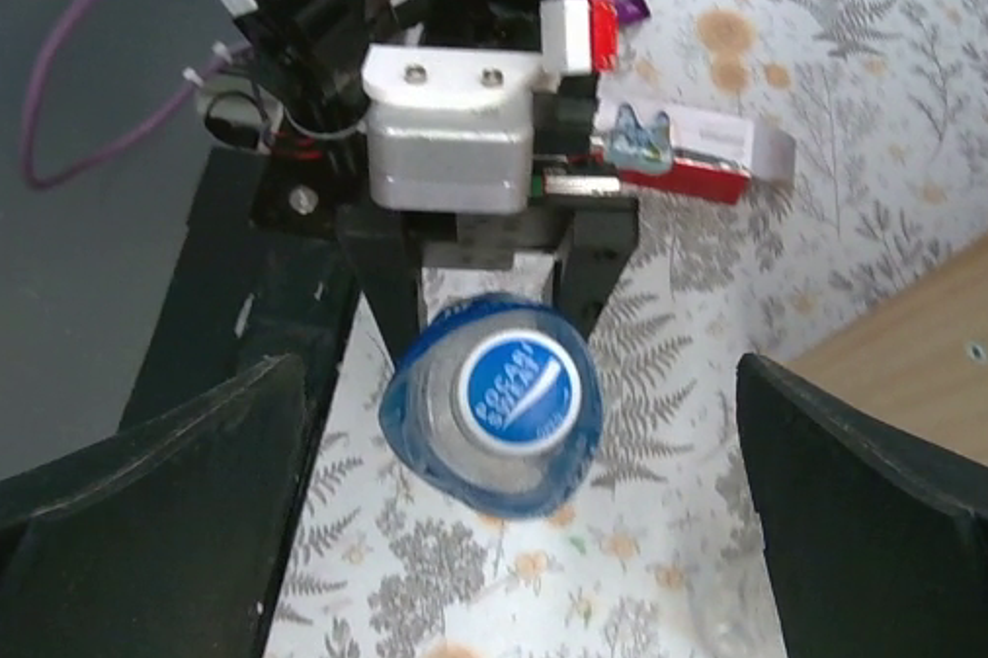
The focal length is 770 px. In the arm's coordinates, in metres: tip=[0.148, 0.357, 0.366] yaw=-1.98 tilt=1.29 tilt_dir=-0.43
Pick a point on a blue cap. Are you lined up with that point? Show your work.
Blue cap: at (518, 385)
Where the gripper would land if it went straight down: (511, 410)
Gap right in the image ~ 0.002 m
Gap up in the image ~ 0.006 m
Image right, in the arm's axes = (cos(yaw), sin(yaw)) = (cos(-1.98), sin(-1.98)) = (-0.398, -0.917)
Image up, in the arm's axes = (-sin(yaw), cos(yaw)) = (0.917, -0.398)
Move = gap right * image right + gap up * image up = 0.002 * (-0.398, -0.917) + 0.006 * (0.917, -0.398) = (0.005, -0.004) m
Goal = tip + move = (0.148, 0.357) + (0.005, -0.004) = (0.153, 0.353) m
Length of the move = sqrt(0.005**2 + (-0.004)**2) = 0.006 m
Lined up (within 0.02 m)? 0.006 < 0.02, so yes
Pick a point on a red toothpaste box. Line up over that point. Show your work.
Red toothpaste box: at (670, 149)
Where the gripper would land if it went straight down: (511, 410)
Gap right in the image ~ 0.120 m
Gap up in the image ~ 0.249 m
Image right, in the arm's axes = (cos(yaw), sin(yaw)) = (cos(-1.98), sin(-1.98)) = (-0.398, -0.917)
Image up, in the arm's axes = (-sin(yaw), cos(yaw)) = (0.917, -0.398)
Move = gap right * image right + gap up * image up = 0.120 * (-0.398, -0.917) + 0.249 * (0.917, -0.398) = (0.181, -0.209) m
Goal = tip + move = (0.148, 0.357) + (0.181, -0.209) = (0.329, 0.148) m
Length of the move = sqrt(0.181**2 + (-0.209)**2) = 0.276 m
Lined up to begin with (within 0.02 m)? 0.276 >= 0.02, so no
